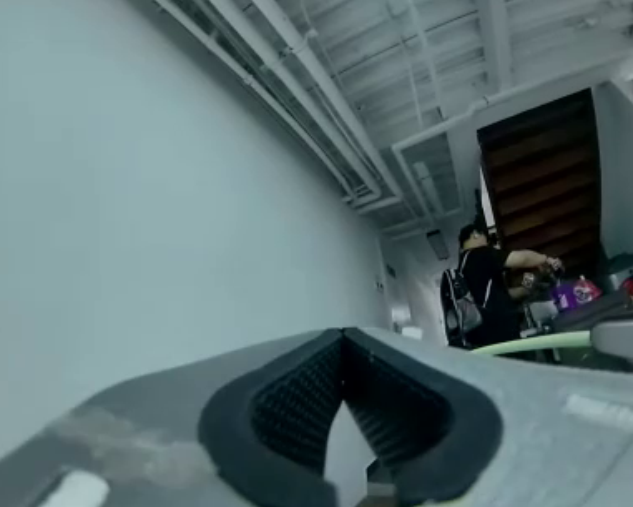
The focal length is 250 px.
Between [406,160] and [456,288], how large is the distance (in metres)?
1.093

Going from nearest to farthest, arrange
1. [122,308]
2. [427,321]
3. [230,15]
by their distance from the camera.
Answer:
[122,308] < [230,15] < [427,321]

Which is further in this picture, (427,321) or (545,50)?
(427,321)

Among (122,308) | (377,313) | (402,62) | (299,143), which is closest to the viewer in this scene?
(122,308)

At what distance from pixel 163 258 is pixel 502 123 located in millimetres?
2499

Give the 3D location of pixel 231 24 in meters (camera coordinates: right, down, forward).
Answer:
(-0.427, -1.046, 0.841)

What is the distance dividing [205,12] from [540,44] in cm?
226.8

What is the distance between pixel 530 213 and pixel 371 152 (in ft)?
6.275

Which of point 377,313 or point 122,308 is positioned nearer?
point 122,308

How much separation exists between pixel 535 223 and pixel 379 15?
2437 millimetres

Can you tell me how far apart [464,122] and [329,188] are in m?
1.255

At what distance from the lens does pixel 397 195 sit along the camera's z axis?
225.4cm

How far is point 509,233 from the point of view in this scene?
218.8 cm

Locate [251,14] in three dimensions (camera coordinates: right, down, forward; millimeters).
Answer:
(-408, -1343, 1014)

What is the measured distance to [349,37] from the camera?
3.884ft

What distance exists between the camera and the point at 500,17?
816 mm

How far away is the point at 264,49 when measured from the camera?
38.46 inches

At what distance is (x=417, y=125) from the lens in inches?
71.88

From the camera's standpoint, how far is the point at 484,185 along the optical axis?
7.326ft

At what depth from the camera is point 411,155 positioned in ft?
7.100

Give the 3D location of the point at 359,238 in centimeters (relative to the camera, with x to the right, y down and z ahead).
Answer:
(41.6, -13.8, 240.0)

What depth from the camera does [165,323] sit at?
72.1cm

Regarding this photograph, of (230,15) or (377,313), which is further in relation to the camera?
(377,313)
